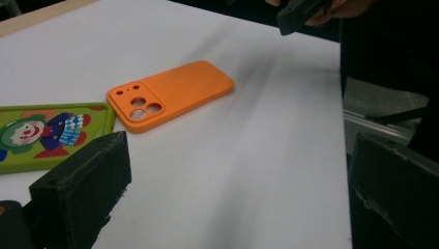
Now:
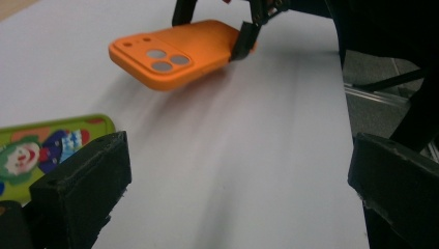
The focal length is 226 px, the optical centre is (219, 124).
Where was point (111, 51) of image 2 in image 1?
moved
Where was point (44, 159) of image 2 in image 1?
[46, 135]
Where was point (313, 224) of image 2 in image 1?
[295, 224]
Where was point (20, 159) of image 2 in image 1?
[25, 133]
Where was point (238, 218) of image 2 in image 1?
[219, 209]
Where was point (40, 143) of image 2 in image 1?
[46, 122]
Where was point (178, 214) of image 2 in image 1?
[161, 198]
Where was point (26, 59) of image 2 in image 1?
[49, 55]
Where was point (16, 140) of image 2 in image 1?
[25, 117]
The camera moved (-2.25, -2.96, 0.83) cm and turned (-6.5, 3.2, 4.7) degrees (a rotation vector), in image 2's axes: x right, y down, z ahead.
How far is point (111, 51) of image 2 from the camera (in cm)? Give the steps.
In image 1: it moved, so can't triangulate
Depth by eye ≈ 18.9 cm
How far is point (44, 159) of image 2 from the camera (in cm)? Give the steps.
In image 1: (46, 135)
Lens distortion: small
Without the rotation = (46, 135) rotated by (6.5, -3.2, -4.7) degrees = (26, 125)
Disparity in y = 125 - 159 = -34 px
Pixels from centre = 125 - 124 = 1 px
Depth = (focal length * move down - pixels from centre * move ahead) / disparity = (226 * (-2.96) - 1 * 0.83) / (-34) = (-668.96 - 0.83) / (-34) = -669.79 / (-34) = 19.7 cm
